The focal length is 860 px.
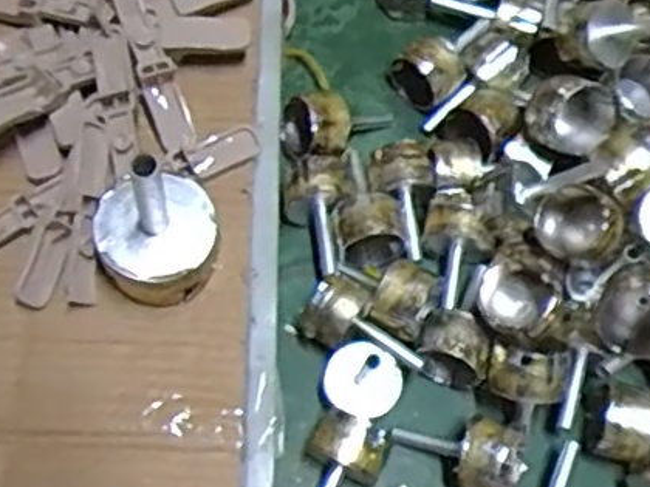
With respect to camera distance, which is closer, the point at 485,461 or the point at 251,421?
the point at 251,421

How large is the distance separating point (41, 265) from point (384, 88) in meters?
0.498

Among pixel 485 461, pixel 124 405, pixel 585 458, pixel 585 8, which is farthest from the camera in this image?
pixel 585 8

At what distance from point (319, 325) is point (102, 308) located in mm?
296

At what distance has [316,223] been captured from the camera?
2.554ft

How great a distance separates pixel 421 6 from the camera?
90.1 centimetres

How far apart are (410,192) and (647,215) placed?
0.201m

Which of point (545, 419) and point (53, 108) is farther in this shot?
point (545, 419)

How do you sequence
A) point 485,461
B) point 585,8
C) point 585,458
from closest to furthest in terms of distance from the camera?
point 485,461 → point 585,458 → point 585,8

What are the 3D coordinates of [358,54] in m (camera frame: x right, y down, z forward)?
(0.033, -0.189, 0.874)

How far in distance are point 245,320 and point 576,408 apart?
387 mm

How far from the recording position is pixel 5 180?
0.485 m

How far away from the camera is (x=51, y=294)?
45.2cm

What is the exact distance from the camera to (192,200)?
44.1 cm

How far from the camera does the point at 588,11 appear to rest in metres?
0.823

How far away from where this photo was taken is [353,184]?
0.789 m

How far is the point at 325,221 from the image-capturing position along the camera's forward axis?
77.1cm

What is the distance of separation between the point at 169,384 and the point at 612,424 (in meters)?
0.411

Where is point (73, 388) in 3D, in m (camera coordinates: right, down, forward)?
(-0.131, 0.076, 0.440)

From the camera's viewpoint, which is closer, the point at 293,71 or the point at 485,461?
the point at 485,461

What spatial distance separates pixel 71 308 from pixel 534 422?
44.7 centimetres

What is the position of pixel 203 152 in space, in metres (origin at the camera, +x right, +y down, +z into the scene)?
(-0.070, -0.052, 0.490)

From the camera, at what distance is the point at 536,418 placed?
0.750 metres
